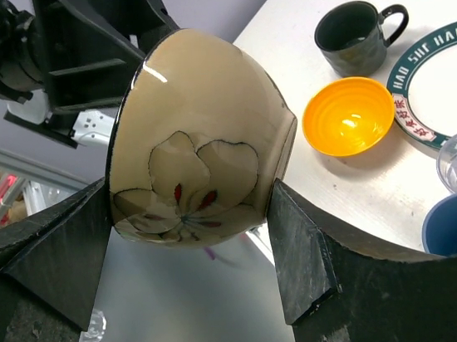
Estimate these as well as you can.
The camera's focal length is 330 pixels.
Any idea which is longer in real life, the small orange bowl @ <348, 116> or the beige bowl @ <204, 131>?
Answer:
small orange bowl
Answer up or down. In the frame, which way is the dark mug from the small orange bowl @ <348, 116>?
Answer:
up
Is the dark mug too wide to fit between the fingers when they open to 20 centimetres? Return a boolean.
Answer:
False
vertically in the picture, does the beige bowl @ <204, 131> go down or up to reach the dark mug?
Answer:
up
In the camera view, which way is the beige bowl @ <204, 131> from the dark mug: left or right?
Answer:
left
With the camera as the reference point, is the dark mug closer or farther than the beige bowl @ <204, 131>?
Answer:
farther
If the beige bowl @ <204, 131> stays put, which way does the small orange bowl @ <348, 116> go to reach it, right or left?
Answer:
left
